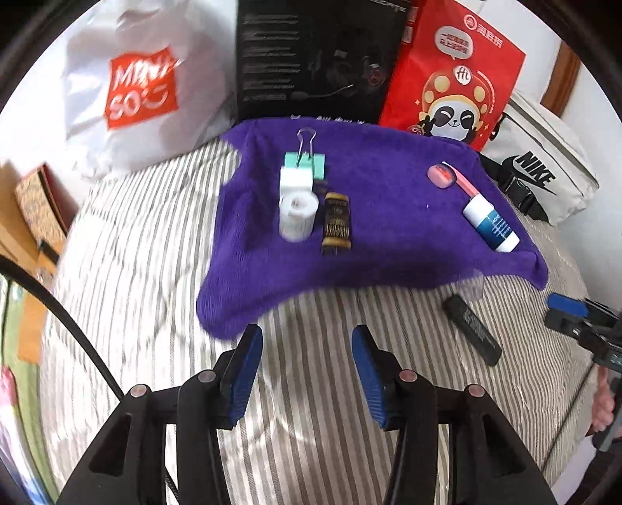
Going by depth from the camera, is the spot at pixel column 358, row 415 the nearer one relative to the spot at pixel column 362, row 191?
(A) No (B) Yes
(B)
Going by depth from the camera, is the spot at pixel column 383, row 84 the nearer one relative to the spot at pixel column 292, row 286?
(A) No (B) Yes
(A)
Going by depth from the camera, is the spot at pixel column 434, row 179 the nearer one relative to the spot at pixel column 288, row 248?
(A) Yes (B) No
(B)
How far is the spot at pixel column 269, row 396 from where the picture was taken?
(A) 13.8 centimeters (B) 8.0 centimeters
(A)
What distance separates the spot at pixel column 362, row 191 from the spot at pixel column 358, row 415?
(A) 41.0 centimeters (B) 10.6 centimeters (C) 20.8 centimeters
(C)
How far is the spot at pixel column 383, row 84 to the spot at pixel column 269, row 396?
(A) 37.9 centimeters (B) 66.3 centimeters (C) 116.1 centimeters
(A)
